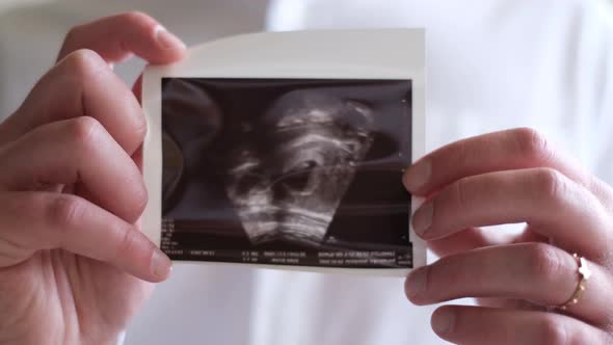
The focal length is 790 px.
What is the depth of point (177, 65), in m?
0.302
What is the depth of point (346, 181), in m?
0.302
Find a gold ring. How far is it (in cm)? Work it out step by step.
Position in the image: (581, 283)
Endpoints: (564, 310), (585, 260)
Size in pixels = √((585 - 564)² + (310 - 260)²) = 54 px
True size ≈ 1.9 cm
Distance = focal length · true size / size in pixels = 790 · 1.9 / 54 = 27.8 cm
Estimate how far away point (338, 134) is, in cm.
30.0
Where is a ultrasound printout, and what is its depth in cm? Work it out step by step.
Position in the image: (287, 171)
Endpoints: (164, 163), (399, 178)
Size in pixels = √((399 - 164)² + (178 - 163)²) = 235 px
True size ≈ 9.0 cm
Distance = focal length · true size / size in pixels = 790 · 9.0 / 235 = 30.3 cm
